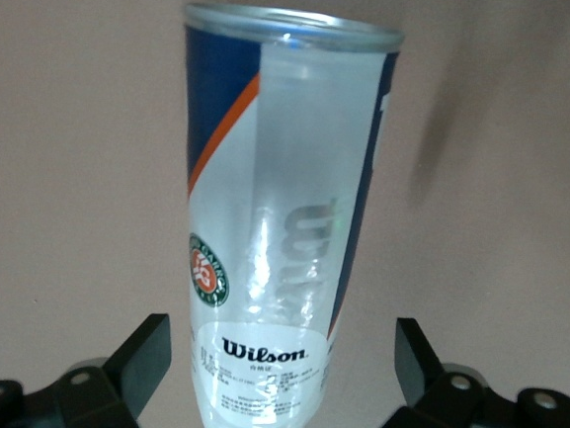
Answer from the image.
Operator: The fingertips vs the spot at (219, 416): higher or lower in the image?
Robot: higher
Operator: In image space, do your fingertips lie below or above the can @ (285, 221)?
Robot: below
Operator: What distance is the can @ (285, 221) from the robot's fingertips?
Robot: 7 centimetres
